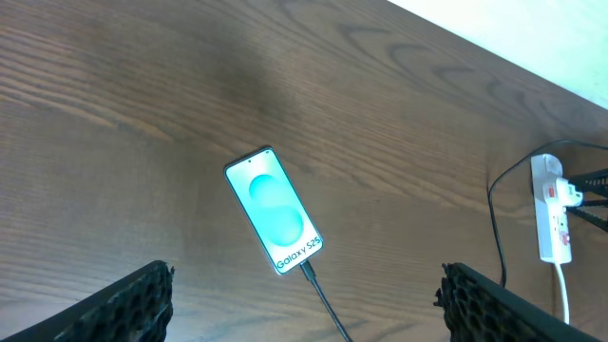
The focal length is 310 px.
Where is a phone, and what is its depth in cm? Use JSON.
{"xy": [256, 176], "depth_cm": 38.3}
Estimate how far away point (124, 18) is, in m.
0.37
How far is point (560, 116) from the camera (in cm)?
69.7
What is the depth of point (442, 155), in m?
0.53
